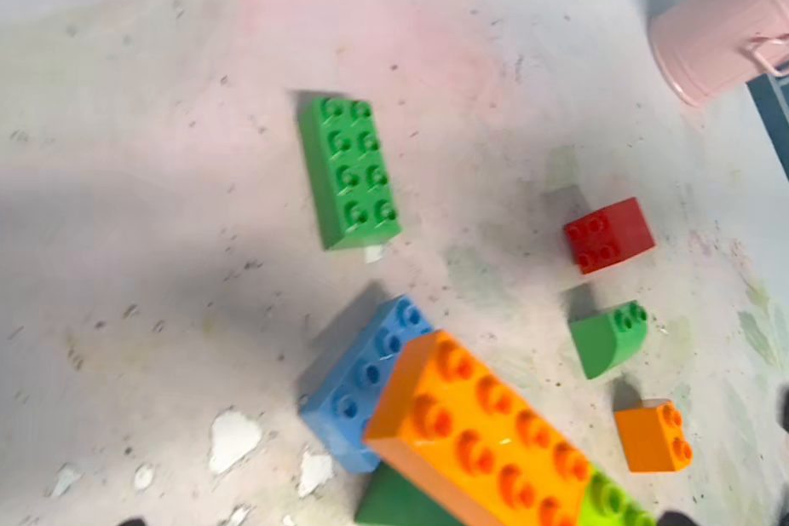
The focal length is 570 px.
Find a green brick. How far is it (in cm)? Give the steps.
Location: (338, 124)
Edge pixels: (333, 97), (363, 245)
Apparent size = √((363 − 333)² + (245 − 97)²) = 151 px
Physical size ≈ 6.6 cm
Distance from the camera = focal length × physical size ÷ apparent size = 570 × 6.6 ÷ 151 = 24.9 cm
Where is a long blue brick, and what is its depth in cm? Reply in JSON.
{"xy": [338, 408], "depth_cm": 21.3}
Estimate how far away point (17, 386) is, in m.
0.180
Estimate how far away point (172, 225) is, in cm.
22.4
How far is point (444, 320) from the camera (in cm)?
28.3
